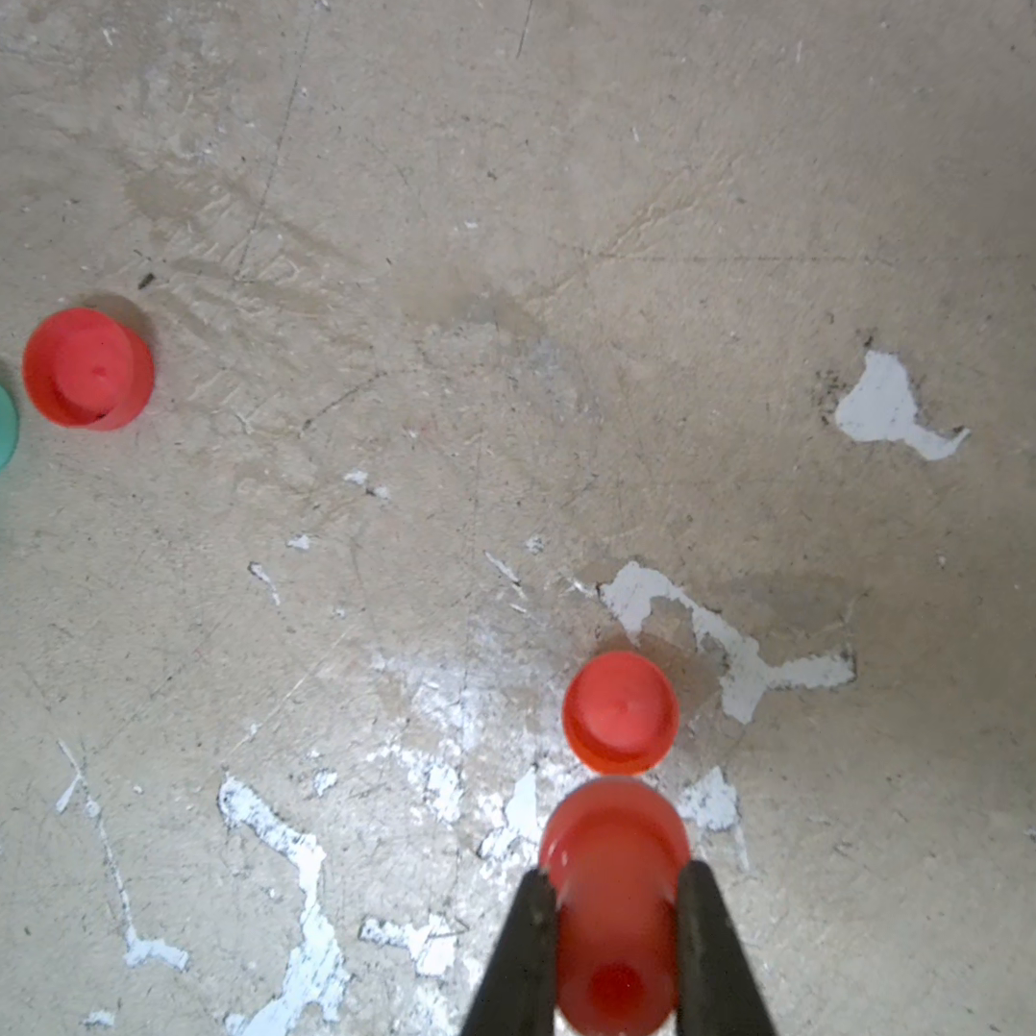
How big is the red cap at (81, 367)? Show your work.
Actual span ≈ 2.9 cm
Opposite edges: (23, 360), (154, 377)
Span in pixels = √((154 − 23)² + (377 − 360)²) = 132 px
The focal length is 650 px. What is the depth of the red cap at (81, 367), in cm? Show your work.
Depth = focal length × actual span ÷ span in pixels = 650 × 2.9 ÷ 132 = 14.3 cm
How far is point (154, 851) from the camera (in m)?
0.157
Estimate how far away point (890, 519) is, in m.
0.155
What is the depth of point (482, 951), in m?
0.155
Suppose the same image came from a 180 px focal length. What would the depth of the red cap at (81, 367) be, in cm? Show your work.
Depth = focal length × actual span ÷ span in pixels = 180 × 2.9 ÷ 132 = 4.0 cm
